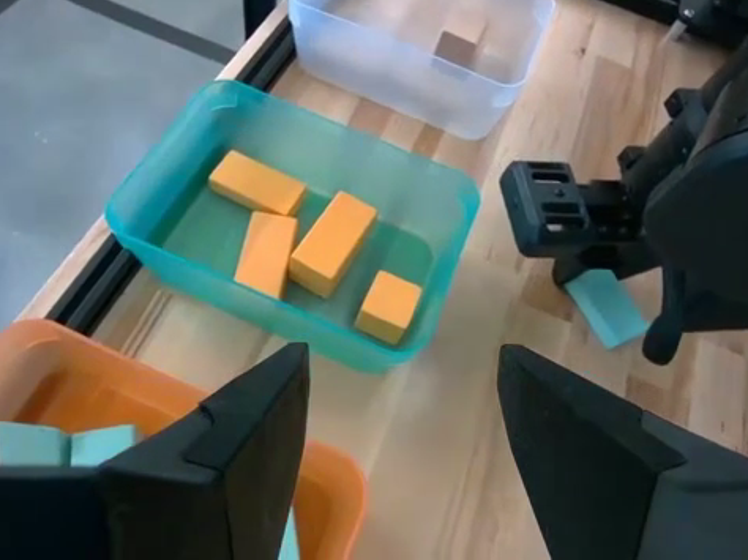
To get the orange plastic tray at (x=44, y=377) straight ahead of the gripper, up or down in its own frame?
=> Down
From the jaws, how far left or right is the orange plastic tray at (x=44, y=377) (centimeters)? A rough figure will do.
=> Left: 18 cm
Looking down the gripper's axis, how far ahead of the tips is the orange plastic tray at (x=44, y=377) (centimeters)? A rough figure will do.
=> 14 cm
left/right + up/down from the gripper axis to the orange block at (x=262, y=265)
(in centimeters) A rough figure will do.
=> Left: 8 cm and down: 4 cm
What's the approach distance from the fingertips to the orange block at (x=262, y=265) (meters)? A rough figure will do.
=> 0.21 m
